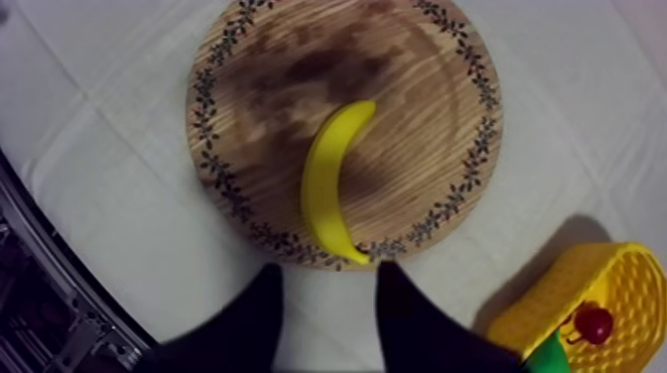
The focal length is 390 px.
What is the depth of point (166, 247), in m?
0.346
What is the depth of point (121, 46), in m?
0.327
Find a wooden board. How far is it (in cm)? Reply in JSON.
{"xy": [300, 56], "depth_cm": 34.4}
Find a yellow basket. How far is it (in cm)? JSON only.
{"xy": [623, 283], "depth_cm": 36.9}
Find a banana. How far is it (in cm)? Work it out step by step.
Location: (321, 207)
Edges: (333, 254), (340, 109)
Span in the image = √((340 - 333)² + (254 - 109)²) = 145 px
True span ≈ 12.4 cm
Distance = focal length × true span / span in the image = 390 × 12.4 / 145 = 33.4 cm
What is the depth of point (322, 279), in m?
0.362
